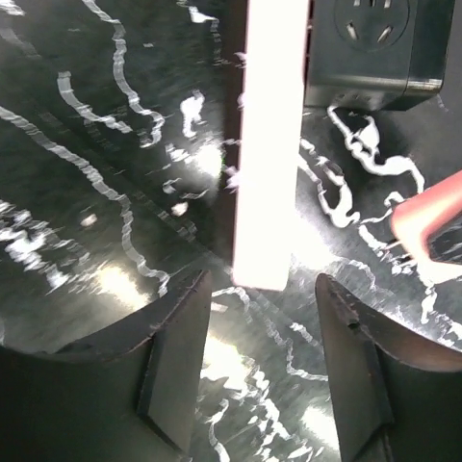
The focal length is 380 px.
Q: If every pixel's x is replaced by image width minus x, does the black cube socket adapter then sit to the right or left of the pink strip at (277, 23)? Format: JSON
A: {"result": "left"}
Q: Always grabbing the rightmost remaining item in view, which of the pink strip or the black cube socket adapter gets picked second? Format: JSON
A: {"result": "the pink strip"}
